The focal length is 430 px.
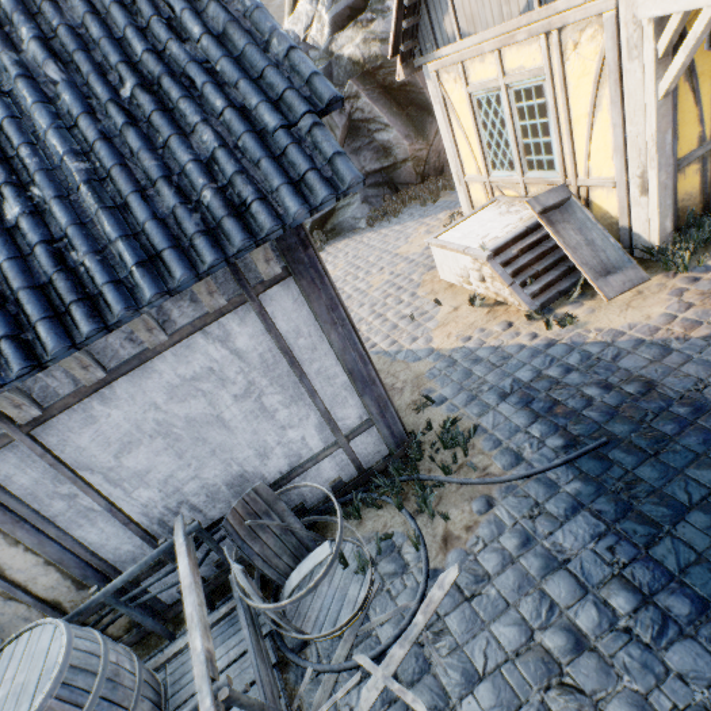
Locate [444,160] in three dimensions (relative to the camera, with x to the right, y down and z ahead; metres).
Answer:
(2.51, -5.41, 12.31)

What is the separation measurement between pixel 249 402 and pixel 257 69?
8.16 feet

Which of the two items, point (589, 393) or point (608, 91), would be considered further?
point (608, 91)

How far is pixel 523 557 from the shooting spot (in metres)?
3.41

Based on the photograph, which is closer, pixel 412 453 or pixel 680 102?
pixel 412 453

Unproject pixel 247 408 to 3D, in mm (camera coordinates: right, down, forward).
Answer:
(-971, 486, 3903)

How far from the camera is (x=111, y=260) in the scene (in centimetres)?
248

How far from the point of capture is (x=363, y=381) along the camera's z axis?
13.9ft

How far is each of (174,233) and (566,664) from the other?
3.67 meters

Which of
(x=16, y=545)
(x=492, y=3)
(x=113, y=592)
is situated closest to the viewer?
(x=16, y=545)

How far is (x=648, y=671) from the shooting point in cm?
257

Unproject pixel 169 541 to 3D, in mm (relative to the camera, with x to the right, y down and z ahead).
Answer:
(-1604, 1617, 3717)

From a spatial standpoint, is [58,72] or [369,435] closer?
[58,72]

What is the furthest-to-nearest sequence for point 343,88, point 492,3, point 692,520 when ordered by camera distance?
point 343,88 → point 492,3 → point 692,520

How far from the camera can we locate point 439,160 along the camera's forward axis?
40.2 ft

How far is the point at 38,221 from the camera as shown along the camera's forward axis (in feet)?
8.18

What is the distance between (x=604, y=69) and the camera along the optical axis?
5025 millimetres

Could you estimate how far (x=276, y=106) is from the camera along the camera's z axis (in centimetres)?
271

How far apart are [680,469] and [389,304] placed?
206 inches

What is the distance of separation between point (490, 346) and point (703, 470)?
9.06 feet

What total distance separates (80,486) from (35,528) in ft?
1.62

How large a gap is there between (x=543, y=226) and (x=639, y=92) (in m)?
1.90

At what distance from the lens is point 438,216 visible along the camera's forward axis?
34.3 feet
